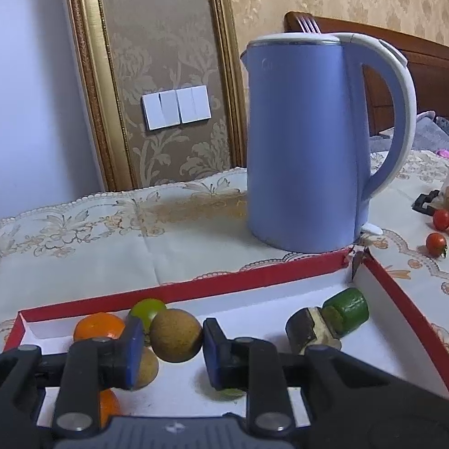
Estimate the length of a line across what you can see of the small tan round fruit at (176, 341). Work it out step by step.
Real span ≈ 2.3 cm
Opposite edges: (176, 308), (176, 362)
Span in the image = 362 - 308 = 54 px
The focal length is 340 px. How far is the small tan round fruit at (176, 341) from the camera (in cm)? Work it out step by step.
Depth = focal length · real span / span in the image = 340 · 2.3 / 54 = 14.5 cm
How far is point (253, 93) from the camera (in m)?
0.328
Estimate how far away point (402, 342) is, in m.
0.212
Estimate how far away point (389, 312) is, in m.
0.235
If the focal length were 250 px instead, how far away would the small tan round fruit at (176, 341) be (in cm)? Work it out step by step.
Depth = focal length · real span / span in the image = 250 · 2.3 / 54 = 10.6 cm
